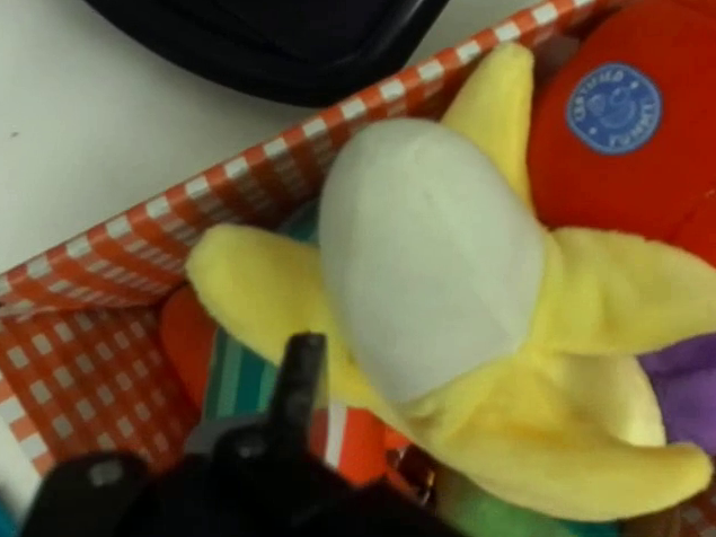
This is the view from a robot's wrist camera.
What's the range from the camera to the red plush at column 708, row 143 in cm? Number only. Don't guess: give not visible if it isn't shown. 17.4
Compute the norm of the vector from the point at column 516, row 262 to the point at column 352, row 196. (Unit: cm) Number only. 3.5
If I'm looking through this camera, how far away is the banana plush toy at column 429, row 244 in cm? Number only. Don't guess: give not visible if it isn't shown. 15.5
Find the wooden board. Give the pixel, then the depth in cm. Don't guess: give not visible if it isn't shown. not visible
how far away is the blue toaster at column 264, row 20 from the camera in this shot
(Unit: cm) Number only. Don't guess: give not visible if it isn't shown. not visible
